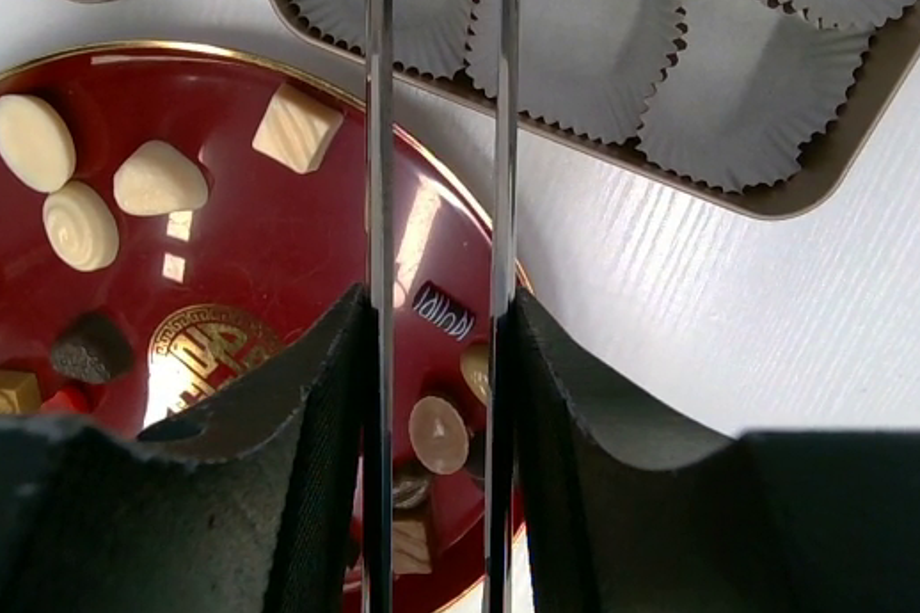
Prompt: The plate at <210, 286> closer than 3 in to the fingertips? Return a boolean.
Response: False

Prompt: The chocolate at <91, 352> closer than 6 in to the fingertips? Return a boolean.
Response: False

